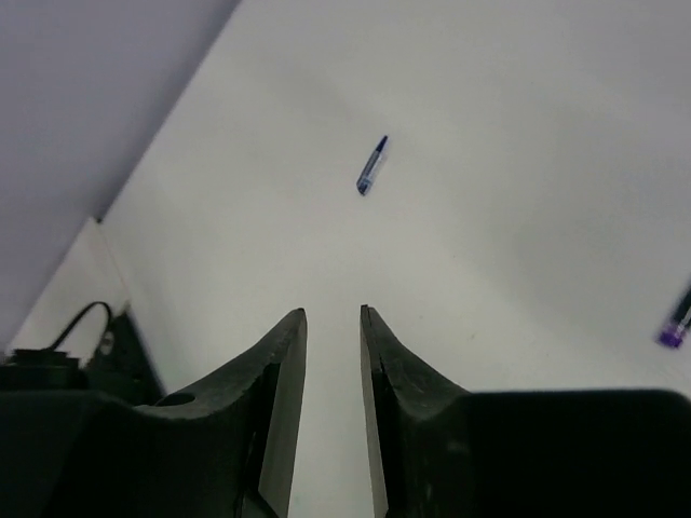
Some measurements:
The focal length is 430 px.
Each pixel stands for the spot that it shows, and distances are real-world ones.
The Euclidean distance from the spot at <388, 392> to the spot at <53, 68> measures 575 millimetres.
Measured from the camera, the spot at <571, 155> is 272 millimetres away.
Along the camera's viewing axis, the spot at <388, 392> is 78 millimetres out.
